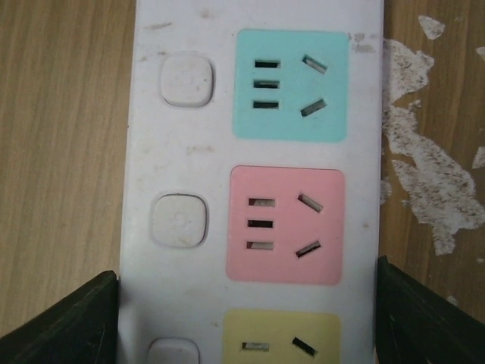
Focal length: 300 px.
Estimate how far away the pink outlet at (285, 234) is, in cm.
8.7
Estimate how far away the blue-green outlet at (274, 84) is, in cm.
8.8
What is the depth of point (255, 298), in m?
0.09
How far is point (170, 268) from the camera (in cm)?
8.6
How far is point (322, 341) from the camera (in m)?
0.08
